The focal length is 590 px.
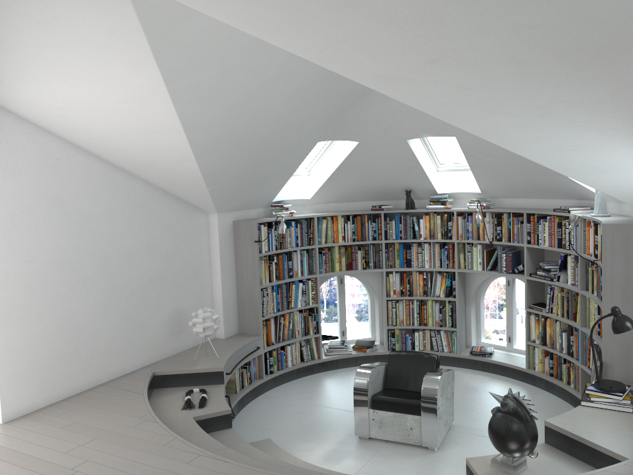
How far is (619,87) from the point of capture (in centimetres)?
299

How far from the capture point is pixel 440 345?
7.75m

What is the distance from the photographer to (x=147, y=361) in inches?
239

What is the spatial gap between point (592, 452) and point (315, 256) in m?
4.18

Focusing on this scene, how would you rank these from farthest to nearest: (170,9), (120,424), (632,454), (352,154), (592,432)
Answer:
(352,154) > (120,424) > (592,432) > (632,454) > (170,9)

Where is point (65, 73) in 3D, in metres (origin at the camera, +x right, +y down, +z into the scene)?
(-1.67, -1.09, 3.90)

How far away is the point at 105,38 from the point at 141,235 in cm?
288

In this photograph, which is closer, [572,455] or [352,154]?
[572,455]

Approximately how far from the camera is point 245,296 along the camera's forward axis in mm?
7044

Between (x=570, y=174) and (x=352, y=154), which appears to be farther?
(x=352, y=154)

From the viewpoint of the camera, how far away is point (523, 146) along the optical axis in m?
3.82

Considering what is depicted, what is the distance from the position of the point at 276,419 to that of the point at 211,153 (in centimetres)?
293

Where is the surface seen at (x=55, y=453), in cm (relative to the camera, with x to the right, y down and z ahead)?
(-184, 152, 421)

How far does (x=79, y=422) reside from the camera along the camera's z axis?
4714mm

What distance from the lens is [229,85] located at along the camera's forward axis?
4.27 m

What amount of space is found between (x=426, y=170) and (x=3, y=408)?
5140mm

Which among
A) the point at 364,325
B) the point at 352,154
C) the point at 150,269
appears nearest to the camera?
the point at 150,269

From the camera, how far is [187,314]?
21.5 feet

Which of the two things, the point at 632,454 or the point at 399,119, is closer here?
the point at 632,454

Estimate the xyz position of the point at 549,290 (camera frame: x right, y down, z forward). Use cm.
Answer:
(261, 59, 657)

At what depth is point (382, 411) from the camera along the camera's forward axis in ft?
18.4

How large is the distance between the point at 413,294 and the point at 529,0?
561 cm

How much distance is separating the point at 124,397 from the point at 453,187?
4677mm
